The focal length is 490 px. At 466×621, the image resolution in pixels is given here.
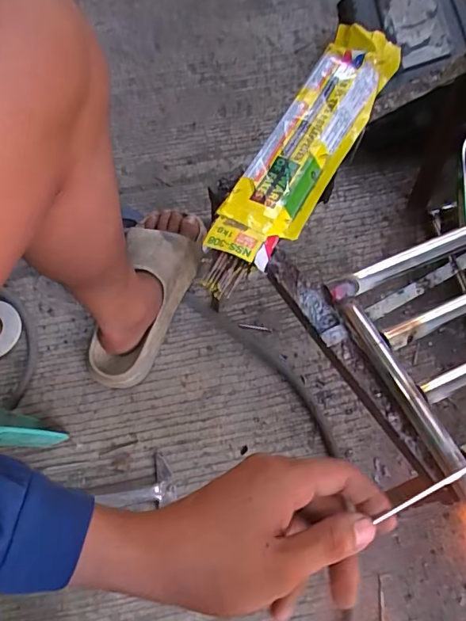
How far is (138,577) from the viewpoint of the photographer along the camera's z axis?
0.249 m

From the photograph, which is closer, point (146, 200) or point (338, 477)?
point (338, 477)

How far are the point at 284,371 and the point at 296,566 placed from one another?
18.54 inches

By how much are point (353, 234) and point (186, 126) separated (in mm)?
387

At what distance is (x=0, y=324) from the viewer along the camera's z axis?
772mm

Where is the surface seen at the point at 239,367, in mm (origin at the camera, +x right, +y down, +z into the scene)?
(10, 86, 730)

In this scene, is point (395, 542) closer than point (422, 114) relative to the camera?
Yes

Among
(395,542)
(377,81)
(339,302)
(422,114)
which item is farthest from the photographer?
(422,114)

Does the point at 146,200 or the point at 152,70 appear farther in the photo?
the point at 152,70

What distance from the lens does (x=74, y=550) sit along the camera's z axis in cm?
24.6

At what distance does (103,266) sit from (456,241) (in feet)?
1.093

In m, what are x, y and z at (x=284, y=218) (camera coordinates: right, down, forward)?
(0.048, -0.087, 0.461)

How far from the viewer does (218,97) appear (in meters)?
0.970

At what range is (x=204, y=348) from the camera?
2.446ft

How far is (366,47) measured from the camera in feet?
1.829

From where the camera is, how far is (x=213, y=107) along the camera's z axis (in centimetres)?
95.6

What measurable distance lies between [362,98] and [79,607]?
2.273ft

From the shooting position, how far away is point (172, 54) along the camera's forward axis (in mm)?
1058

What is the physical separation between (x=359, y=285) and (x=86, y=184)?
0.804 feet

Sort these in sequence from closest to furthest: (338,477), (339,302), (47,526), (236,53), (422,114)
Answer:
(47,526) → (338,477) → (339,302) → (422,114) → (236,53)

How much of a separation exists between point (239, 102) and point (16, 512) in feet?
2.881

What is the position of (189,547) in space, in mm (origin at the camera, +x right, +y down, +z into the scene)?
(-22, 121, 249)

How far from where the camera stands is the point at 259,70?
3.296ft
